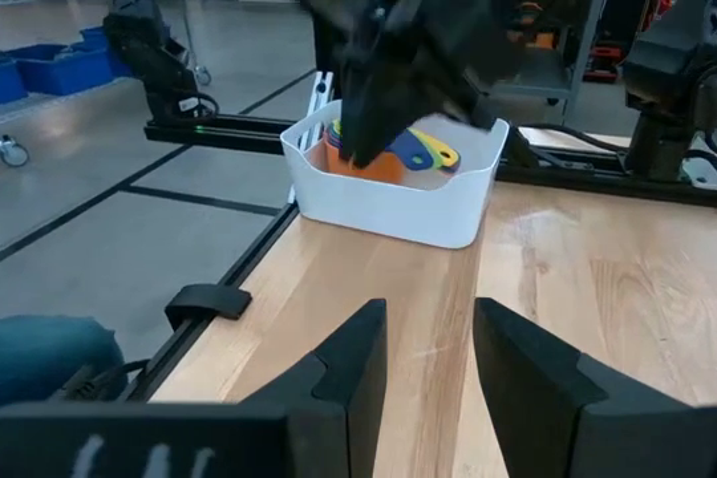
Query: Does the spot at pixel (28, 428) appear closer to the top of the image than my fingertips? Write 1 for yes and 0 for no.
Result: 0
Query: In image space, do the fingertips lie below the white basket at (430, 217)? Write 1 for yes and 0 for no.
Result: 1
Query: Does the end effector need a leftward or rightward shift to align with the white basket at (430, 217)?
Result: right
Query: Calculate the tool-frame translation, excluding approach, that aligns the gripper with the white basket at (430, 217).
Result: 2.6 centimetres to the right, 5.4 centimetres down
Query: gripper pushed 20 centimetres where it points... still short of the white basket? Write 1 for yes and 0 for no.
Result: 1
